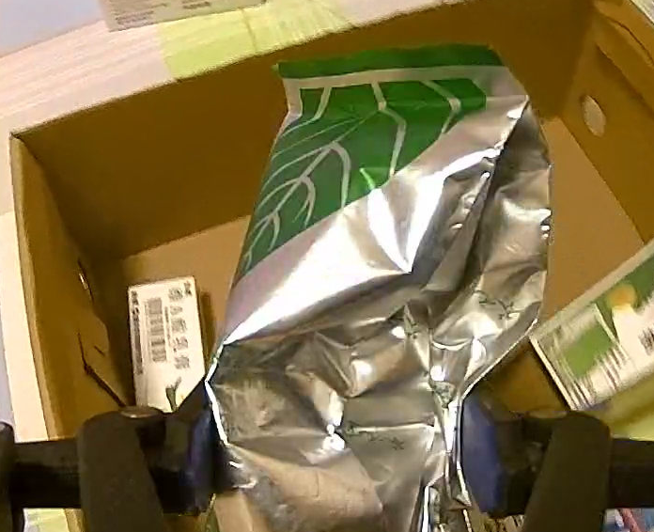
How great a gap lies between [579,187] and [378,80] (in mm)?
315

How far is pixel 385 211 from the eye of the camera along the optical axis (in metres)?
0.13

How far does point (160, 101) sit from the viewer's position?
12.64 inches

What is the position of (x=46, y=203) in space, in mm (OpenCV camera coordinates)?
(-141, -30, 329)

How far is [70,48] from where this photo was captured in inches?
20.51

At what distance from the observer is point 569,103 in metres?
0.43

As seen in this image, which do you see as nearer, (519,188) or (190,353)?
(519,188)

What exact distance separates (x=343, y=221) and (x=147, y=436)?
53 mm

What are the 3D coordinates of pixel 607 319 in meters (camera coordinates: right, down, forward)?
(0.140, 0.028, 0.329)

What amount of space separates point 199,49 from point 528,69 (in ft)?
0.83

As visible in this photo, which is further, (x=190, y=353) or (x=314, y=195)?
(x=190, y=353)

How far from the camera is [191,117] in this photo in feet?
1.11

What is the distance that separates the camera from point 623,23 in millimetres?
347

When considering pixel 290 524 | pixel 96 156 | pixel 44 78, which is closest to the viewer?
pixel 290 524

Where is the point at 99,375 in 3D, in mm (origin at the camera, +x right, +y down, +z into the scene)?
(-110, 54, 320)

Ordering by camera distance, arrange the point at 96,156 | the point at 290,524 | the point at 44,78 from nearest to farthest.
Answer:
the point at 290,524, the point at 96,156, the point at 44,78

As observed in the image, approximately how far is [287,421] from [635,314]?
255 mm

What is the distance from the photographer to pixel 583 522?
71 millimetres

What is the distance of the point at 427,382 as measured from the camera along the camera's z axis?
4.88 inches

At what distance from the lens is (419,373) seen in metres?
0.12

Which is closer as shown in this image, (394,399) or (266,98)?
(394,399)

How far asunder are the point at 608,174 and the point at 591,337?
13.5 centimetres
